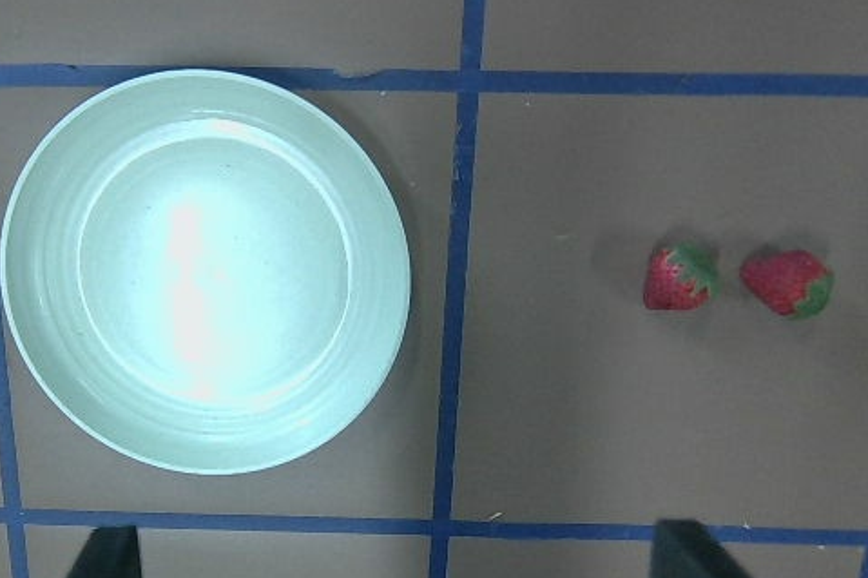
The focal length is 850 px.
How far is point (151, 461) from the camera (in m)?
0.429
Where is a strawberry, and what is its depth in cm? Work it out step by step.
Pixel: (792, 281)
Opposite edges: (762, 255), (821, 307)
Size in pixels = √((821 − 762)² + (307 − 255)²) = 79 px
Actual size ≈ 3.5 cm
Depth = focal length × actual size / size in pixels = 850 × 3.5 / 79 = 37.7 cm
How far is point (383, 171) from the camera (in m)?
0.411
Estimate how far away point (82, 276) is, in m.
0.424
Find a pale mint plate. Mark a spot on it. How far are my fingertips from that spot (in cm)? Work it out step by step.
Where the fingertips would meet: pixel (394, 539), depth ≈ 15.9 cm
Pale mint plate: pixel (207, 278), depth ≈ 42.4 cm
Ahead = object depth − fingertip depth = 42.4 − 15.9 = 26.5 cm
Right of the fingertips ≈ -7.4 cm
Down from the fingertips ≈ -6.7 cm
Straight-line distance = √(ahead² + right² + down²) = √(26.5² + (-7.4)² + (-6.7)²) = 28.3 cm
